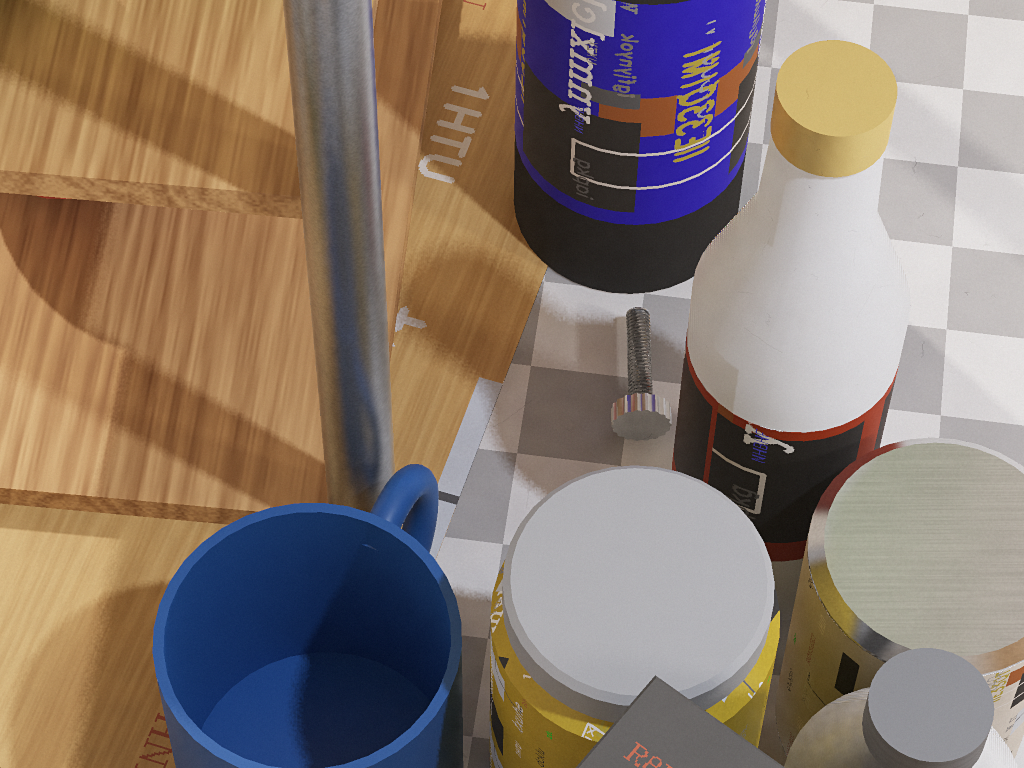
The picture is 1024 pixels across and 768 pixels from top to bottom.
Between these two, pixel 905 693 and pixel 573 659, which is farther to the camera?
pixel 573 659

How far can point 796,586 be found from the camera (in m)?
0.879

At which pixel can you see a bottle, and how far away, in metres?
(798, 309), 0.764 metres

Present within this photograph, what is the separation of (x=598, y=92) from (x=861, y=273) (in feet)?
0.463

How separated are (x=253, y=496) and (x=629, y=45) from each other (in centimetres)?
18.6

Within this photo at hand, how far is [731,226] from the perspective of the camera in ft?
2.558

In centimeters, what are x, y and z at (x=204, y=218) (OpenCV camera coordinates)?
(-10.2, -5.5, 96.2)

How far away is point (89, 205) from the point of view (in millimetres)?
964

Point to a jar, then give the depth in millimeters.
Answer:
(627, 613), 745 millimeters

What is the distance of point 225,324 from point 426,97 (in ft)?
0.377

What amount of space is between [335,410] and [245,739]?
11.1 centimetres

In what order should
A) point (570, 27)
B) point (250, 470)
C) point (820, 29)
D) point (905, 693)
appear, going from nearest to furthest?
point (905, 693), point (570, 27), point (250, 470), point (820, 29)

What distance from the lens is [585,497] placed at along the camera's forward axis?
2.504ft

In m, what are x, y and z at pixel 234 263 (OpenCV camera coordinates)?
(-0.091, -0.040, 0.953)

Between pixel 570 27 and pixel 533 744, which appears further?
pixel 570 27

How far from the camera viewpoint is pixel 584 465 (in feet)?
3.039

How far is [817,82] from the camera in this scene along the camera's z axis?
0.717 m

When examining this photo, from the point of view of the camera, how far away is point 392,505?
82.5 cm

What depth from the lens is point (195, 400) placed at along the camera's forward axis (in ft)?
3.034
